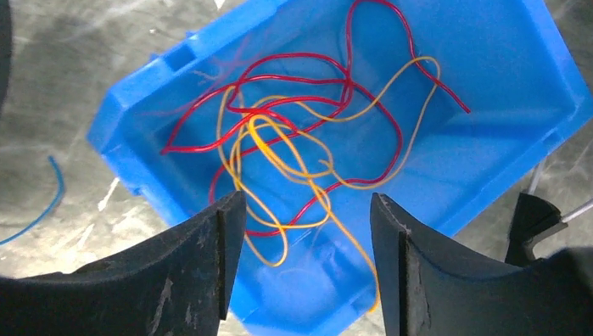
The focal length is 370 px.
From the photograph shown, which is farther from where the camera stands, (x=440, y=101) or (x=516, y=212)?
(x=516, y=212)

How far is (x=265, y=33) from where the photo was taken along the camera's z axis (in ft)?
0.636

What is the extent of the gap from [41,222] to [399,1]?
0.969 ft

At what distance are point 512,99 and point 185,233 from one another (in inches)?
9.06

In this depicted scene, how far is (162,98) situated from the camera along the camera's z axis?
0.177 m

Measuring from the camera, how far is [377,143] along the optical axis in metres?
0.288

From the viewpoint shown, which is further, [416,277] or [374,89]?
[374,89]

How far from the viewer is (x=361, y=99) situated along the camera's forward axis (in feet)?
0.925

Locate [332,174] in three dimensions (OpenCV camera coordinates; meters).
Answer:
(0.028, 0.005, 0.283)

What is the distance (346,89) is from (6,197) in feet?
0.793

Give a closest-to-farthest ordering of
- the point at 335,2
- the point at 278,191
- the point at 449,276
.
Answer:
the point at 449,276, the point at 335,2, the point at 278,191

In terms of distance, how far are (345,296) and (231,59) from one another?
137mm

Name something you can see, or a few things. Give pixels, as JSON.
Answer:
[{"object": "loose blue wire", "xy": [49, 208]}, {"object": "blue bin", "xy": [125, 135]}]

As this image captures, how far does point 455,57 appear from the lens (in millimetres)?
256

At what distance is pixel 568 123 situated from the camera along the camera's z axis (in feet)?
0.643

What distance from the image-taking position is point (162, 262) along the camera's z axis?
78 mm

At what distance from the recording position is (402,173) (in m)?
0.272

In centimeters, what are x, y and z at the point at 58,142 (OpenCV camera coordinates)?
(-15.7, -1.7, 25.3)
